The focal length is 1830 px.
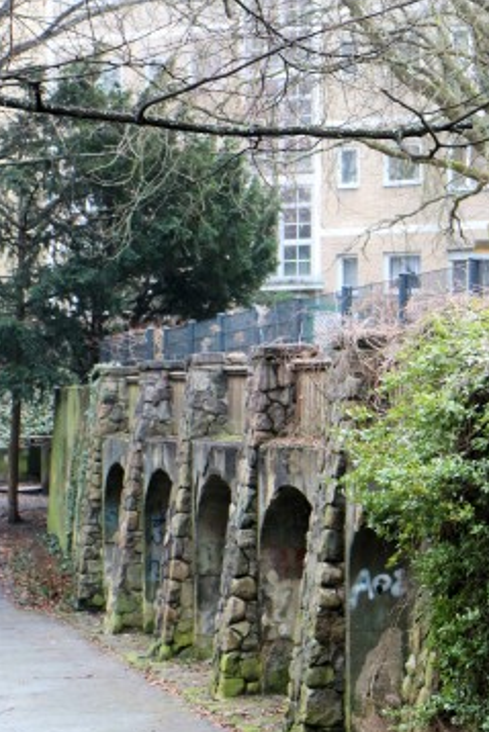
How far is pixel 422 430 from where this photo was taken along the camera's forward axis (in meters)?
14.4

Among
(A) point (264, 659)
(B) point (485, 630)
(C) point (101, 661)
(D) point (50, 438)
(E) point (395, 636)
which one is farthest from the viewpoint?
(D) point (50, 438)

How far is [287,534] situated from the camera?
22.0m

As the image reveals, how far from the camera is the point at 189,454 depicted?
26192 mm

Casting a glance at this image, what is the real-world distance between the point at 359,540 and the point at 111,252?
17775mm

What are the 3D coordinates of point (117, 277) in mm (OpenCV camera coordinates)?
(-2441, -1712, 35328)

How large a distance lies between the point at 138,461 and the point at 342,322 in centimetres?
1143

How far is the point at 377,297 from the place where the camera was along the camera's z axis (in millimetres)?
19389

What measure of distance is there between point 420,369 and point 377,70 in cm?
939

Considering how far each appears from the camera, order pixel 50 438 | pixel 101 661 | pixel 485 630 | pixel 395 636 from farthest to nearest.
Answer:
1. pixel 50 438
2. pixel 101 661
3. pixel 395 636
4. pixel 485 630

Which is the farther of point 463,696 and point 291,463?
point 291,463

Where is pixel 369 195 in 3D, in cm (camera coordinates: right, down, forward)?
(321, -440, 4758)

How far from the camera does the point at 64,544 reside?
119 ft

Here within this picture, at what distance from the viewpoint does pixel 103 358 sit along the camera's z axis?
3604cm

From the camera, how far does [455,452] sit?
14.2 m

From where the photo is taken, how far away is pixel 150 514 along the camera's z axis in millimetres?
30081

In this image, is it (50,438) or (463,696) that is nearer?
(463,696)

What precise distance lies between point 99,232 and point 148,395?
21.6 feet

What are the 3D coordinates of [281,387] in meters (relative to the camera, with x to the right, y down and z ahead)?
(0.43, 0.25, 21.47)

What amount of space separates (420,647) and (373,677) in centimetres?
227

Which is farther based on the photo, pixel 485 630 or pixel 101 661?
pixel 101 661

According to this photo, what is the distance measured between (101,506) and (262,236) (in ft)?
22.3

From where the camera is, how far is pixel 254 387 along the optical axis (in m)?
21.6
